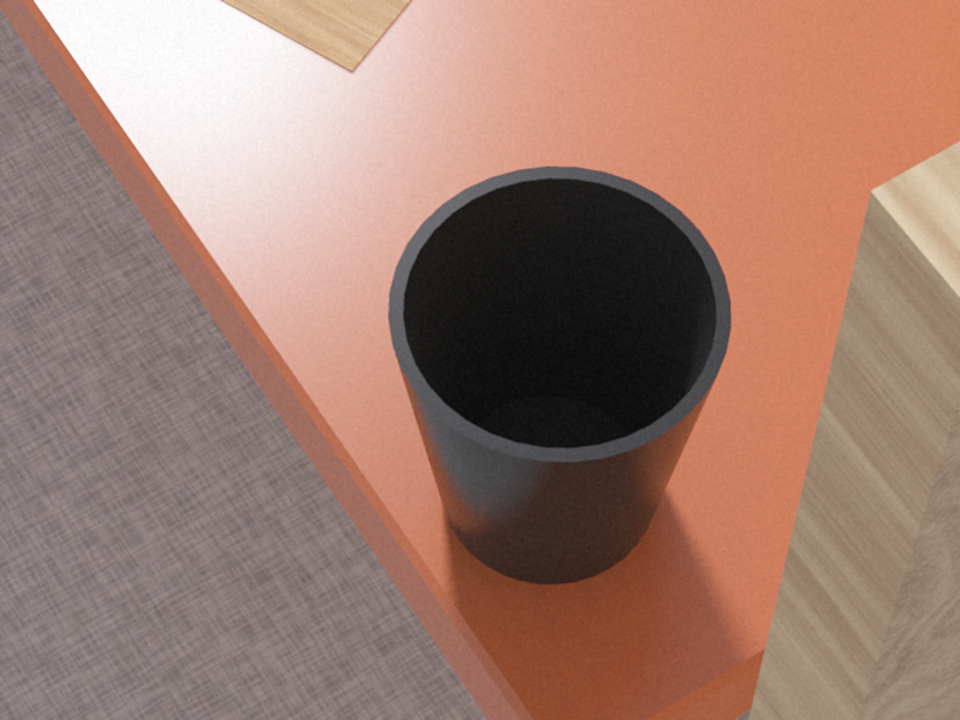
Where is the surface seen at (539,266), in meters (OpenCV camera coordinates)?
(0.013, -0.020, 0.613)

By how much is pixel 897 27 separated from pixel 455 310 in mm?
162

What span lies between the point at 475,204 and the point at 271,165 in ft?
0.35

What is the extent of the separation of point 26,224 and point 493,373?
862 mm

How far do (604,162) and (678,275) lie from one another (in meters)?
0.10

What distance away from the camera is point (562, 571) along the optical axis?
0.62 m

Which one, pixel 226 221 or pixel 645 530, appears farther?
pixel 226 221

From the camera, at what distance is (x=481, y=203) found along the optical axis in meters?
0.59

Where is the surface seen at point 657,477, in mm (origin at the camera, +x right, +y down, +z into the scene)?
(37, 24, 590)

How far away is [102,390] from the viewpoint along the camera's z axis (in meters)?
1.42

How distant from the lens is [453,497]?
60.7cm

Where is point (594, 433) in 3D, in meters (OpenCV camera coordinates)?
(0.026, 0.017, 0.646)

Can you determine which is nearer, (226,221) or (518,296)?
(518,296)

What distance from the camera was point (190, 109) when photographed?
2.274 ft

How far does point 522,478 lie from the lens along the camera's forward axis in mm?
570

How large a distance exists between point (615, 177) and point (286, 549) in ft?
2.63

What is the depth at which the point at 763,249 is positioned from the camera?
67.5 cm

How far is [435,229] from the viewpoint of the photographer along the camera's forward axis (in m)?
0.58

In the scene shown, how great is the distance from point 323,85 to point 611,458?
173 millimetres

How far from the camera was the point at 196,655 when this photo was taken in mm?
1347
